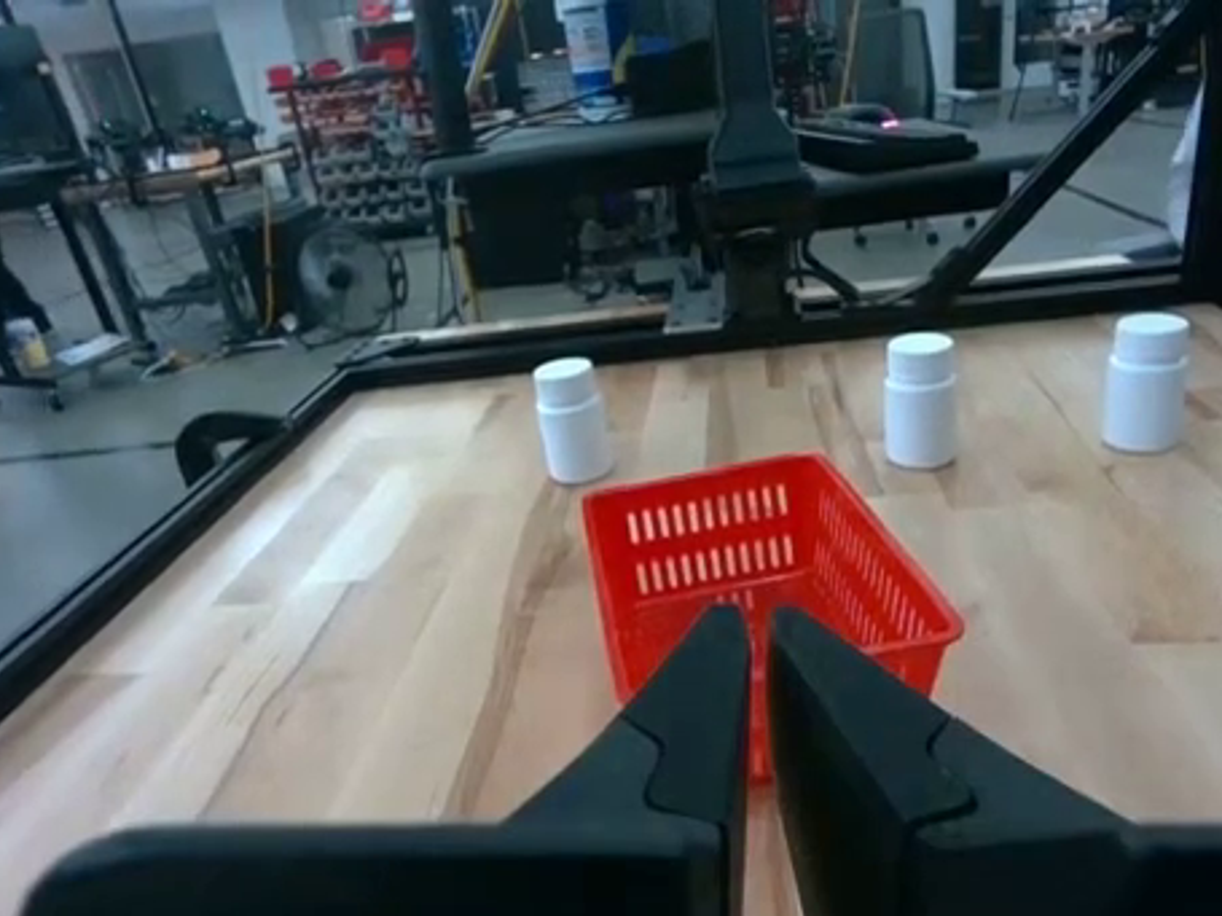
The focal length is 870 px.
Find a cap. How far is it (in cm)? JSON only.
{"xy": [1156, 331], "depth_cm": 47.1}
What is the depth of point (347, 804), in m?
0.342
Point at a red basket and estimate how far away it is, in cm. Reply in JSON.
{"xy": [756, 535], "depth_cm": 41.9}
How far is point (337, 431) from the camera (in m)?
0.689
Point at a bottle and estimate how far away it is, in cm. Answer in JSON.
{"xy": [922, 439], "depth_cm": 50.9}
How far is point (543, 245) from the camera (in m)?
1.102
